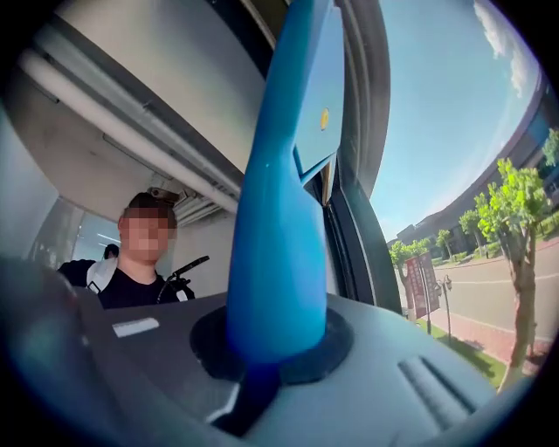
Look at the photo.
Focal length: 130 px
Weighing the spot at pixel (346, 152) against the spot at pixel (345, 291) for camera distance, the nearer is the spot at pixel (346, 152).
Of the spot at pixel (199, 127) and the spot at pixel (249, 222), the one with the larger depth is the spot at pixel (199, 127).
The spot at pixel (191, 173) is at a depth of 0.78 meters.
The spot at pixel (203, 237) is at a depth of 2.73 meters.
A straight line from the spot at pixel (345, 291) to the spot at pixel (199, 127) would be 0.77 meters long.
The distance between the lens and the spot at pixel (212, 174) is 0.76 meters.
The vector from the spot at pixel (203, 237) to the spot at pixel (191, 173) has a length of 2.33 meters.
